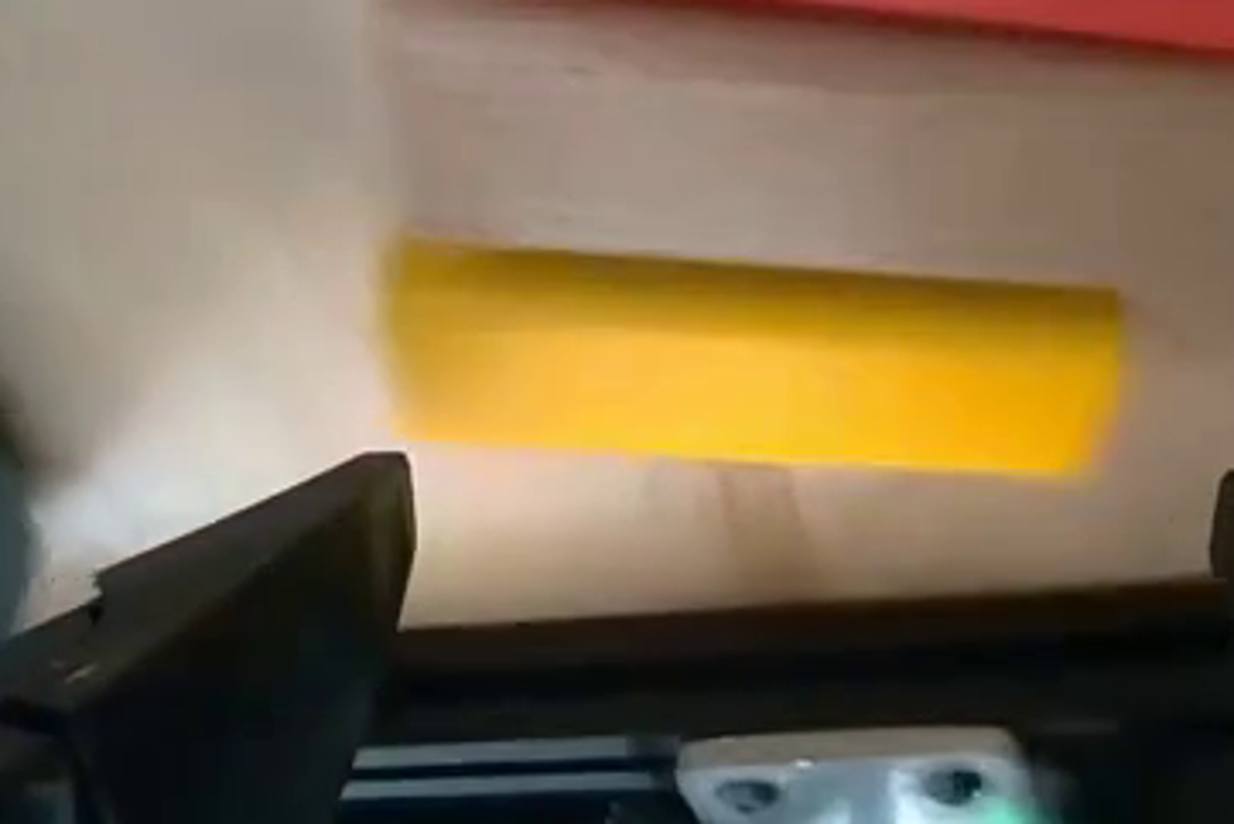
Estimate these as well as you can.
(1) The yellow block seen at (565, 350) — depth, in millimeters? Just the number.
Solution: 113
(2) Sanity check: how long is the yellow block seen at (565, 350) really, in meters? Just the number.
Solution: 0.075
